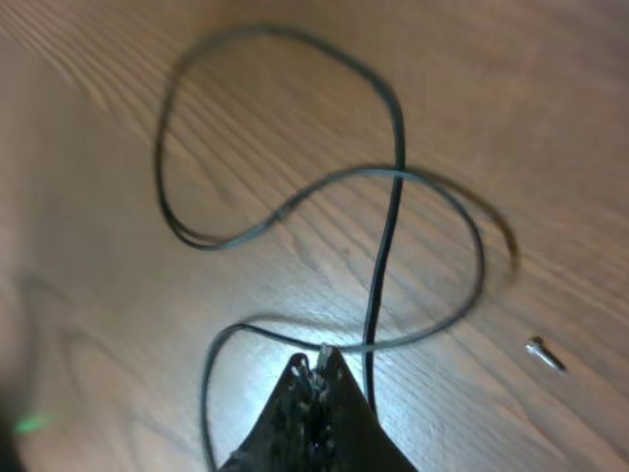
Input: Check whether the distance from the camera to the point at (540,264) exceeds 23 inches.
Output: No
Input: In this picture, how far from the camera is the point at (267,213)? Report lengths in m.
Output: 0.323 metres or so.
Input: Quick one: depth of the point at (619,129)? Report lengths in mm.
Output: Roughly 231 millimetres from the viewpoint.
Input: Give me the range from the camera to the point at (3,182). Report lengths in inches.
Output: 18.9 inches, roughly.
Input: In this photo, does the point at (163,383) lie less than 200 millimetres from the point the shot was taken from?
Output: No
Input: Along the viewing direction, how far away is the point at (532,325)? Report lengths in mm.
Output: Roughly 245 millimetres from the viewpoint.
